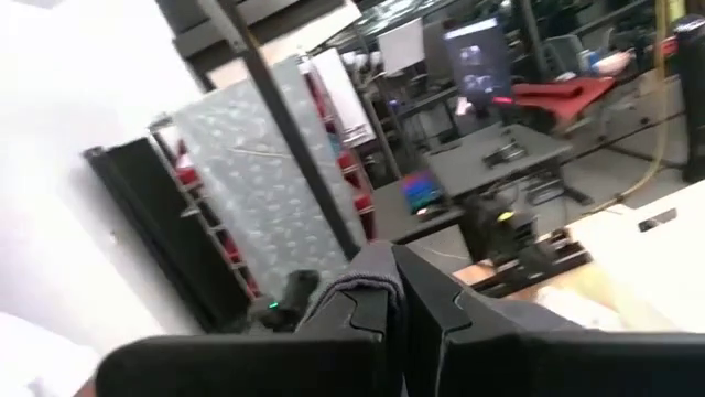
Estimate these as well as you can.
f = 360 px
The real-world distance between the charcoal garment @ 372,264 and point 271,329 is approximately 84.9 cm.
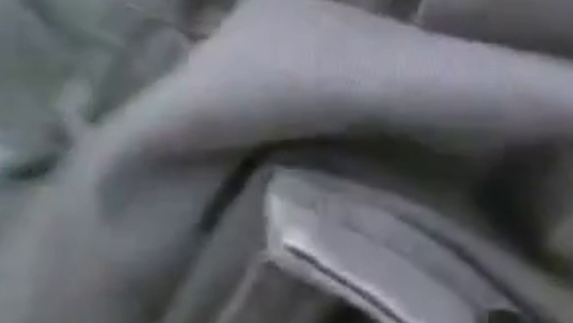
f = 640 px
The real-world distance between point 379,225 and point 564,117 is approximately 3.5 cm.
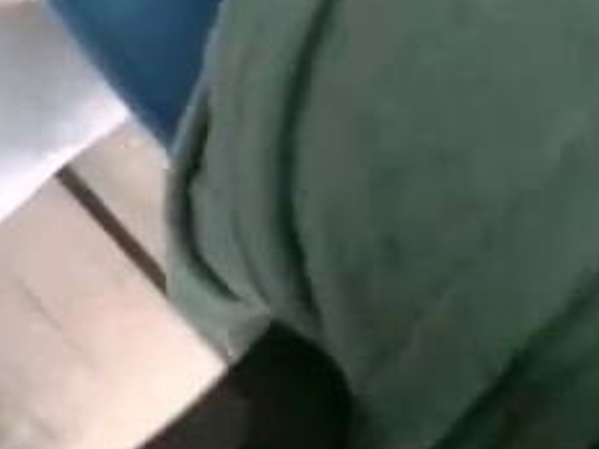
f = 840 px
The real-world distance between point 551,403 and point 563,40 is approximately 3.5 cm.
